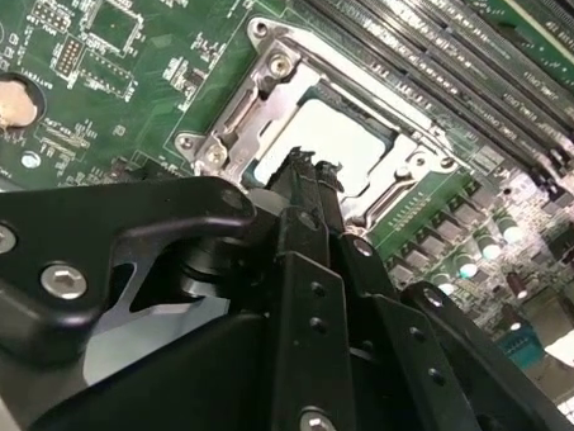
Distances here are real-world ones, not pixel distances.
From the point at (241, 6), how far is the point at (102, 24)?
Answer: approx 5.2 cm
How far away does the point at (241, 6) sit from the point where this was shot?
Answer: It's roughly 17.8 cm from the lens.
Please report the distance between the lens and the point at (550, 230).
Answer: The depth is 23.1 cm.
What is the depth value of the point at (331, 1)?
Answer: It's about 17.5 cm away.
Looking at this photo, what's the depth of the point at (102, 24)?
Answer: The point at (102, 24) sits about 18.2 cm away.
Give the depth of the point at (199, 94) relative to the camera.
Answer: Close to 19.6 cm.
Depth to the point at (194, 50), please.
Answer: Looks like 18.7 cm.
